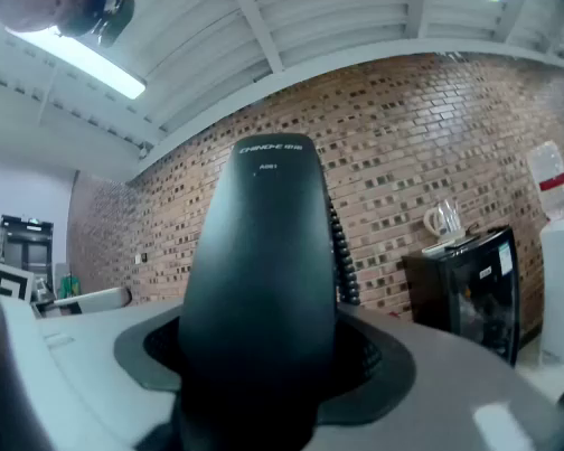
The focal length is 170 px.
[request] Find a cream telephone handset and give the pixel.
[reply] There isn't a cream telephone handset in this view.
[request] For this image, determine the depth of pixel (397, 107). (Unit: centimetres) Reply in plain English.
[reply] About 98.8 cm from the camera.
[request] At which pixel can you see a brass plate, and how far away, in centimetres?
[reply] No brass plate in view, so I can't say.
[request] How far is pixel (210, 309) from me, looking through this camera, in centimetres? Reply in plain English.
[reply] Roughly 6.7 cm.
